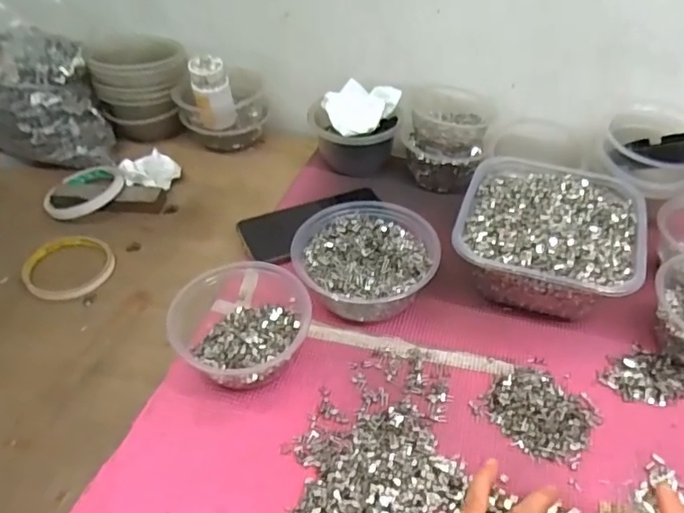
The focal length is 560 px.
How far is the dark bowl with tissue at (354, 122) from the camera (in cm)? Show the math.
Edges: (354, 79), (354, 176)
Physical span ≈ 12.0 cm
Span in pixels = 176 - 79 = 97 px
Distance = focal length * physical span / span in pixels = 560 * 12.0 / 97 = 69.3 cm
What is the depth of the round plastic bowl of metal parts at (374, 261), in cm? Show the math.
Edges: (290, 257), (441, 257)
Physical span ≈ 14.8 cm
Span in pixels = 441 - 290 = 151 px
Distance = focal length * physical span / span in pixels = 560 * 14.8 / 151 = 54.9 cm
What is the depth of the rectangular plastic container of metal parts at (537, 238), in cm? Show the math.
Edges: (452, 238), (647, 238)
Physical span ≈ 19.7 cm
Span in pixels = 647 - 452 = 195 px
Distance = focal length * physical span / span in pixels = 560 * 19.7 / 195 = 56.6 cm
